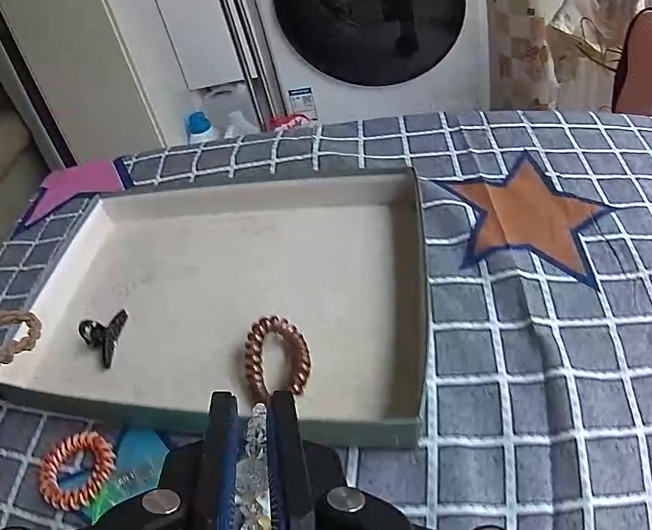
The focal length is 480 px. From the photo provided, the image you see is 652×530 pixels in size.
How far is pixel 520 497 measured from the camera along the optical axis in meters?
0.213

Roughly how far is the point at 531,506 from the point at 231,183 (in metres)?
0.322

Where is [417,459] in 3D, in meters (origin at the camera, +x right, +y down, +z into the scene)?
(0.051, 0.101, 0.239)

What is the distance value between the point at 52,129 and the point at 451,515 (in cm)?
123.6

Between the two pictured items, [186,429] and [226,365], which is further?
[226,365]

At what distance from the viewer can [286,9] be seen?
3.682ft

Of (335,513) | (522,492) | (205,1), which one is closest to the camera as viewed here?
(335,513)

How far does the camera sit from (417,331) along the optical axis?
287 mm

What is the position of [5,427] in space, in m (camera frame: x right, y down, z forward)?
(-0.229, 0.119, 0.279)

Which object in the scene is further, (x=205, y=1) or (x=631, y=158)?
(x=205, y=1)

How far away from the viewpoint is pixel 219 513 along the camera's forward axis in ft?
0.235

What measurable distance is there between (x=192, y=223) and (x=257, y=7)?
3.135ft

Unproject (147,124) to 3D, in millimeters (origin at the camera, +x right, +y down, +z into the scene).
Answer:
(-416, -340, 1060)

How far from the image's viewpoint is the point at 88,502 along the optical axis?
232 millimetres

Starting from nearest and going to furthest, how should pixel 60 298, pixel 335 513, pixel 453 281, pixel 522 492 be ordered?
pixel 335 513 < pixel 522 492 < pixel 453 281 < pixel 60 298

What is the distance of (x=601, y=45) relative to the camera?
76.5 centimetres

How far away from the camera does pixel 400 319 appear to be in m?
0.305

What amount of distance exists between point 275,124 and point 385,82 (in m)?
0.337

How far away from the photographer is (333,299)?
0.325 metres

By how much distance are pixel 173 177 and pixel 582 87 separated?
87.7 centimetres

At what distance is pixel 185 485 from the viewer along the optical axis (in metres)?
0.079

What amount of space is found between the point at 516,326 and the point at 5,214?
1116 millimetres

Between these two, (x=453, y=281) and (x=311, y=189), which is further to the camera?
(x=311, y=189)
